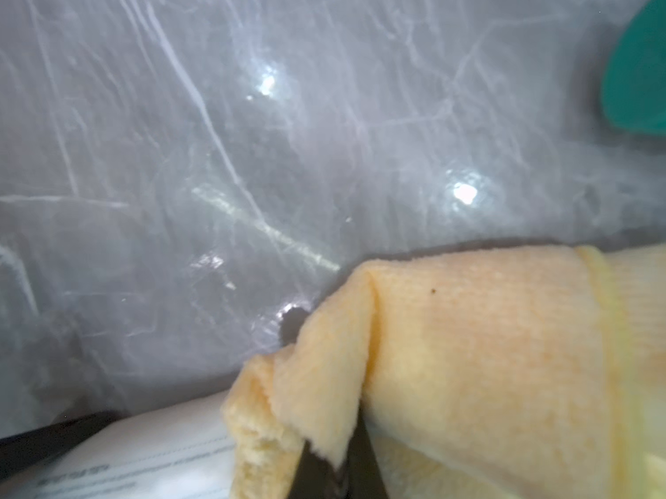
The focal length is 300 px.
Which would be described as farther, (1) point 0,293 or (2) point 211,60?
(1) point 0,293

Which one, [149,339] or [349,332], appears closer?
[349,332]

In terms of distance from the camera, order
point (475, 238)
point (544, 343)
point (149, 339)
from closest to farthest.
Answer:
1. point (544, 343)
2. point (475, 238)
3. point (149, 339)

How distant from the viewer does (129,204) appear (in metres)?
0.106

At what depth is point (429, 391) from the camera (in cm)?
7.3

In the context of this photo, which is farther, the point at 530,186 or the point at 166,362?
the point at 166,362

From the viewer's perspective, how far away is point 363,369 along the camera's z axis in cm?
7.8

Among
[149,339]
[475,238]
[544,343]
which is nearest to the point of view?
[544,343]

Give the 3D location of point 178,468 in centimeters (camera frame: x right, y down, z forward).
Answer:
(-4.9, 6.5, 9.6)

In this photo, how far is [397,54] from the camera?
0.271ft

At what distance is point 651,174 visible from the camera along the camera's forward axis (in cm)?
7.7

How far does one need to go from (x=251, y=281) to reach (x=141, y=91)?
6.8 cm

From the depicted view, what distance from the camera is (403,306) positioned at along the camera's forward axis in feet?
0.258

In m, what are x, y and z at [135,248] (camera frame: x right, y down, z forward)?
(-0.071, -0.001, 0.109)

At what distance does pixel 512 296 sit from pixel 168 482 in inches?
4.48

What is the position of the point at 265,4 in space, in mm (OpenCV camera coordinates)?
(-20, -67, 87)

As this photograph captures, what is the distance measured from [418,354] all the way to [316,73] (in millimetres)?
79

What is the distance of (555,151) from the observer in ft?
0.261

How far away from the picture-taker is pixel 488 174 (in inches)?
3.29

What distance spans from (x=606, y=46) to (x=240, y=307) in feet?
0.415

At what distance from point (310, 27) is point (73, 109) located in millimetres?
87

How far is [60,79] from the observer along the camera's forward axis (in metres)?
0.103

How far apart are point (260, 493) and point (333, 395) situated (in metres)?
0.036
